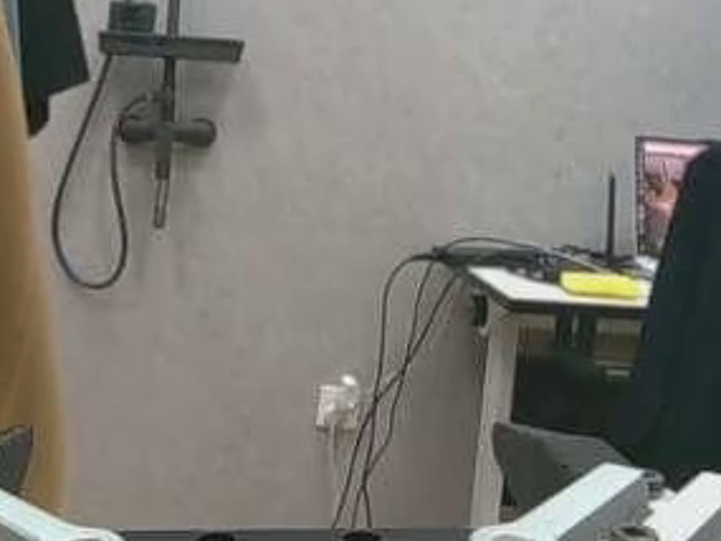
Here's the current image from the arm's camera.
Prompt: Camera distance of the surface at (x=191, y=441)? Report lengths in m. Leave out the unit.
Response: 2.07

Prompt: Camera distance of the surface at (x=11, y=264)? Report lengths in m. Leave out the unit.
Response: 0.62

Prompt: Camera distance of the surface at (x=264, y=362)? Report lengths in m. Leave out the unit.
Response: 2.07

Prompt: Camera distance of the surface at (x=664, y=178)? Report lengths in m. Leave out the unit.
Response: 1.91

Prompt: Camera distance of the surface at (x=165, y=137)? Report lengths in m. Leave out the unit.
Response: 1.88

Prompt: Camera distance of the surface at (x=600, y=337)? Report lengths in m. Leave out the unit.
Response: 1.68

Prompt: Looking at this photo, what's the depth of the surface at (x=163, y=474)? Report lengths in m. Leave out the unit.
Response: 2.08

